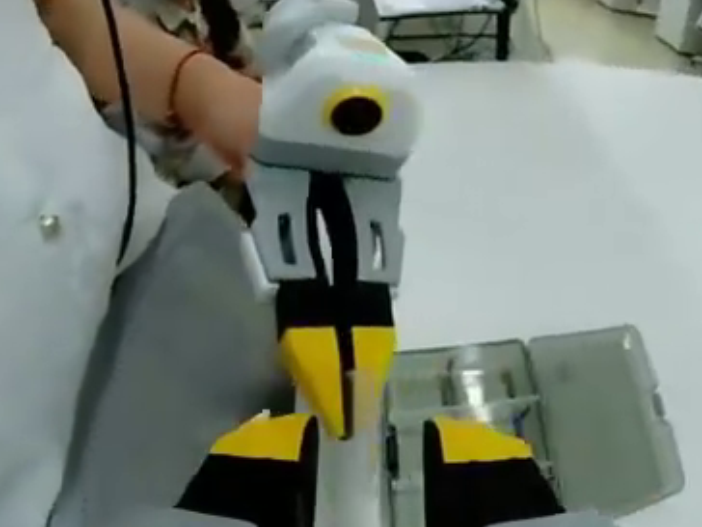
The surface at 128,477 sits 0.215 m from the camera.
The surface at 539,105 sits 0.608 m from the camera.
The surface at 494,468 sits 0.077 m from the camera.
